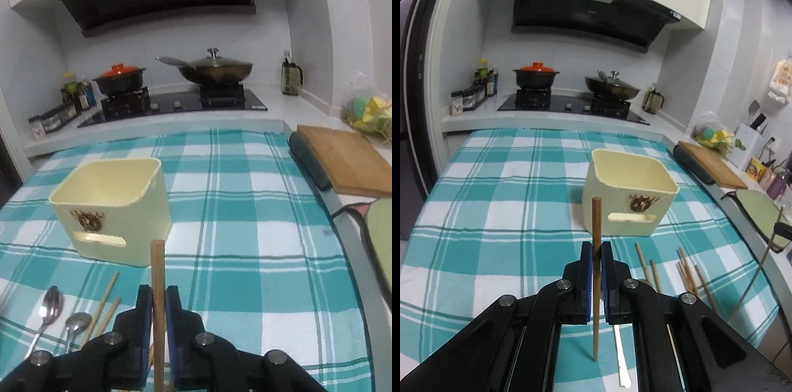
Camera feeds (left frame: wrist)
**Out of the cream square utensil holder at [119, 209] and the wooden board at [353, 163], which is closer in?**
Measured from the camera, the closer of the cream square utensil holder at [119, 209] and the wooden board at [353, 163] is the cream square utensil holder.

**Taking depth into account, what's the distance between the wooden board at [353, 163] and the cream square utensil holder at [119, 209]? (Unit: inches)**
Going straight from the wooden board at [353, 163] to the cream square utensil holder at [119, 209] covers 18.5 inches.

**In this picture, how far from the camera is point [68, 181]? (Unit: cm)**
Measured from the camera, point [68, 181] is 35.9 centimeters away.

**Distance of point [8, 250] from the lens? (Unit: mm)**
Seen from the camera, point [8, 250] lies at a depth of 388 millimeters.

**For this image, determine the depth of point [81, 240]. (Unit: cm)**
In camera coordinates, point [81, 240] has a depth of 33.8 centimeters.

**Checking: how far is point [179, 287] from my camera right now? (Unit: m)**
The range from the camera to point [179, 287] is 0.315 meters.

